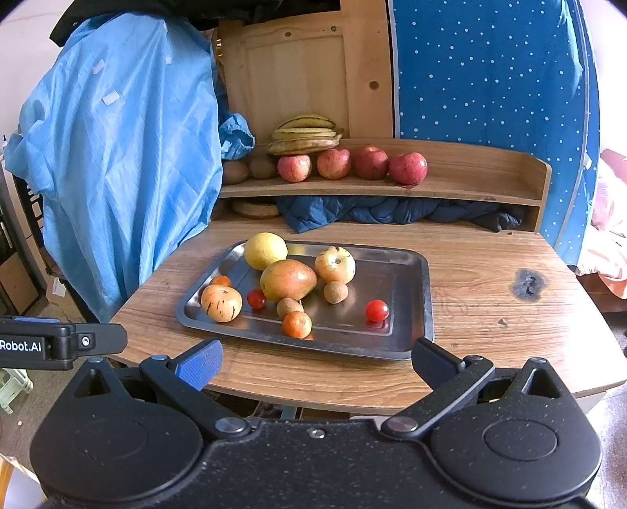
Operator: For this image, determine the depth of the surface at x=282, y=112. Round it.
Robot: The depth is 21 inches.
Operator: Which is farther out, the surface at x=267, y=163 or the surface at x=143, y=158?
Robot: The surface at x=267, y=163 sits farther back.
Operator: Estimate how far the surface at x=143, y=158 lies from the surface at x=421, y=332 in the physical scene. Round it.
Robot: roughly 19 inches
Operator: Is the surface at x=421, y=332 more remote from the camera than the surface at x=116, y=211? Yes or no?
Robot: no
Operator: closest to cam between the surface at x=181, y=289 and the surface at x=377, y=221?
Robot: The surface at x=181, y=289, I think.
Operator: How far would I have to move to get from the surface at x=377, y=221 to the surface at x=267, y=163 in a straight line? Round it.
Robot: Roughly 9 inches in a straight line.
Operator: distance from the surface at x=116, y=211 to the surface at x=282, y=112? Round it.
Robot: About 15 inches, straight-line.
